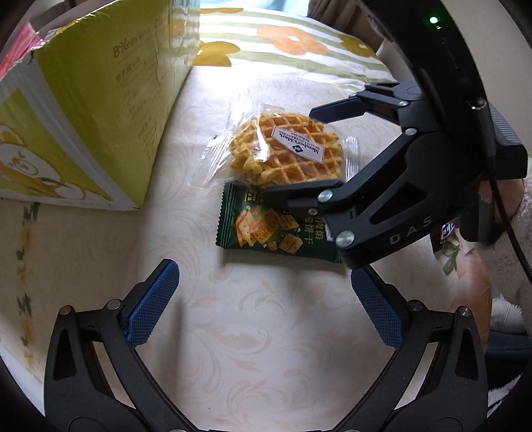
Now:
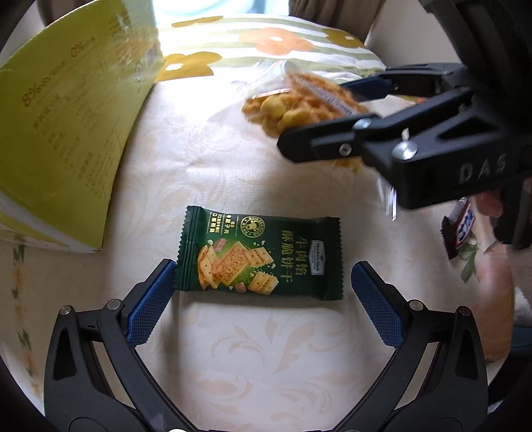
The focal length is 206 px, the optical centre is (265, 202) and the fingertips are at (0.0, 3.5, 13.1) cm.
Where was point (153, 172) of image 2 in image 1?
[194, 145]
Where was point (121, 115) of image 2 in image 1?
[171, 90]
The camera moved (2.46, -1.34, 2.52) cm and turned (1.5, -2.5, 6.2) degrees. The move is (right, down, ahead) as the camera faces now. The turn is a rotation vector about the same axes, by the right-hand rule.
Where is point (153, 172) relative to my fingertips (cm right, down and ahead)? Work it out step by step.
Match in image 1: (194, 145)
Lens distortion: too large to triangulate
Depth by eye ≈ 12.4 cm
Right of the camera ≈ -7.7 cm
Down from the camera ≈ -2.1 cm
From the fingertips = (right, down, depth) - fingertips = (-7.7, -2.1, 12.4) - (0.0, 3.5, 13.1) = (-7.7, -5.6, -0.7) cm
Between the fingers? no
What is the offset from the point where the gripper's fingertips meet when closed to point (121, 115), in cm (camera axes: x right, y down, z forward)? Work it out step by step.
Match in image 1: (171, 90)
Lens distortion: too large to triangulate
Depth by eye ≈ 11.7 cm
Right of the camera ≈ -11.0 cm
Down from the camera ≈ -6.7 cm
From the fingertips = (right, down, depth) - fingertips = (-11.0, -6.7, 11.7) - (0.0, 3.5, 13.1) = (-11.0, -10.2, -1.4) cm
Between the fingers? no
